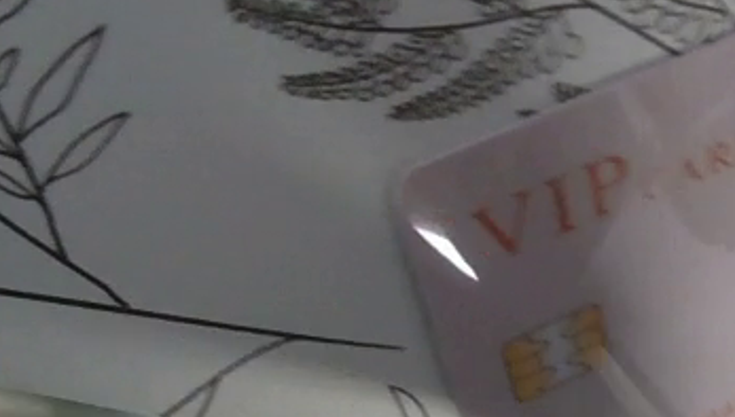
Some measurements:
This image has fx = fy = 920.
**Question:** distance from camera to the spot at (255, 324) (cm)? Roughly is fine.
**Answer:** 8 cm.

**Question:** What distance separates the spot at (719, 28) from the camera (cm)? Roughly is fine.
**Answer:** 8 cm.

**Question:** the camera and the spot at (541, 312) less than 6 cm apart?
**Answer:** No.

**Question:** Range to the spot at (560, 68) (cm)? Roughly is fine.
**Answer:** 8 cm.

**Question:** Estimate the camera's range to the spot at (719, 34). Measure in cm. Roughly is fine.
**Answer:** 8 cm.

